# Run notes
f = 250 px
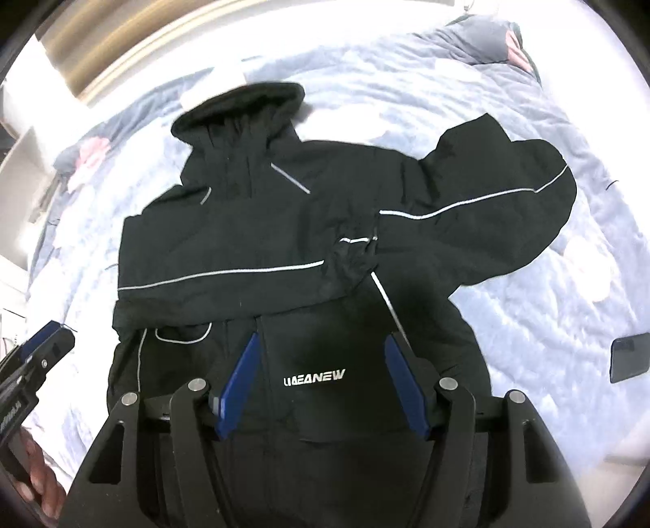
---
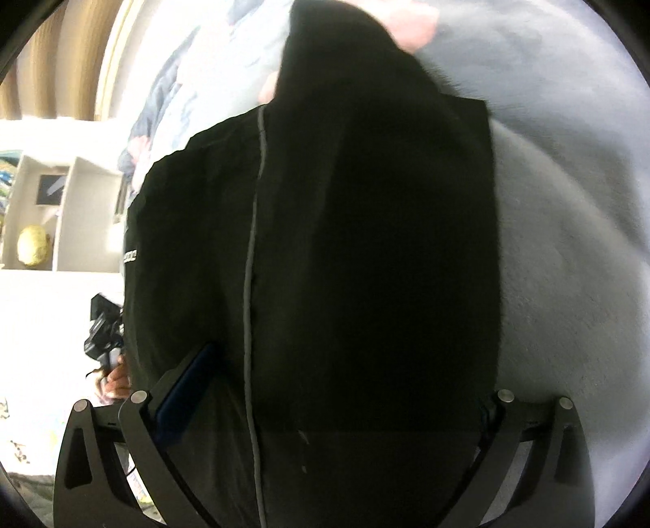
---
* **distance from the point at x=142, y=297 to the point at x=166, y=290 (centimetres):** 2
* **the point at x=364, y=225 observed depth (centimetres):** 8
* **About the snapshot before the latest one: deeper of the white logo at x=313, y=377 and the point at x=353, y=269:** point at x=353, y=269
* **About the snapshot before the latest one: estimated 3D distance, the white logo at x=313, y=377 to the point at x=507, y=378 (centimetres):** 23
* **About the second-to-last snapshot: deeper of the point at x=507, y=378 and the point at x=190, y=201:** point at x=190, y=201
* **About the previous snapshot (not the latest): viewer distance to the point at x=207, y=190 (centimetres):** 37
